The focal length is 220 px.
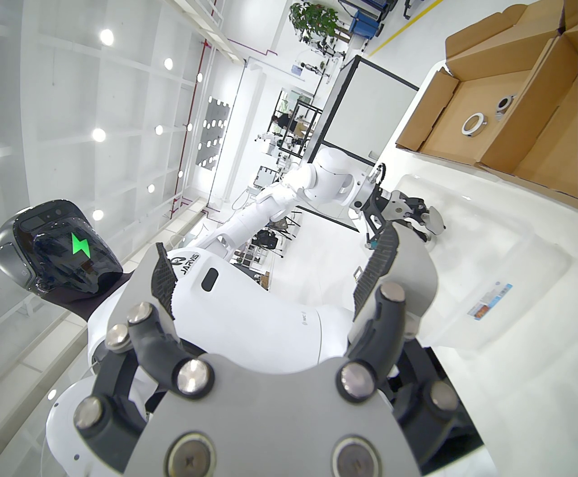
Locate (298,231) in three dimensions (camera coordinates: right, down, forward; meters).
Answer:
(0.435, -0.007, 4.615)

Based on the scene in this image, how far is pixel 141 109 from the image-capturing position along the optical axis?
426.5 cm

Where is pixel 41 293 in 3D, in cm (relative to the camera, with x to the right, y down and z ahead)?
(-47.3, 12.4, 41.8)

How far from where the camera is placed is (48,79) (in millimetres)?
2544

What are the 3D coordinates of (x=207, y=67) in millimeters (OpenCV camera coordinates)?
(-1837, -4369, 5606)

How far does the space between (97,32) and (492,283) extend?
15.872ft

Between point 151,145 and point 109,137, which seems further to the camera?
point 151,145

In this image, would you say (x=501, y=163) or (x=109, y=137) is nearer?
(x=501, y=163)

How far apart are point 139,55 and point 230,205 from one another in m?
3.962

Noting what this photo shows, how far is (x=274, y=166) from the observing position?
607.2 centimetres

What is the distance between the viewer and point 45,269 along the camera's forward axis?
40.0 cm

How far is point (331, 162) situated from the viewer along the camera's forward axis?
0.408 m

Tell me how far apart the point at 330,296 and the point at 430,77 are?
2273 millimetres

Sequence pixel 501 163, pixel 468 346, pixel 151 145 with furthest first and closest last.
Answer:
pixel 151 145 → pixel 501 163 → pixel 468 346

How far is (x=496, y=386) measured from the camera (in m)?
0.251

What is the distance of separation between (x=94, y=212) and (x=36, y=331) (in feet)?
7.496

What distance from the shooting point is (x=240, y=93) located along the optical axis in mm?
5857

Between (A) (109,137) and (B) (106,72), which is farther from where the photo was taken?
(A) (109,137)

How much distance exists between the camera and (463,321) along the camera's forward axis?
0.841 ft

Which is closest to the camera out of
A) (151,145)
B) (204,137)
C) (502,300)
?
(502,300)

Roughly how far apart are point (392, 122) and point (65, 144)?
14.232 ft

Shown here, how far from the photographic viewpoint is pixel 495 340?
0.271 meters

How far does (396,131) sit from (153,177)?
579.2 centimetres
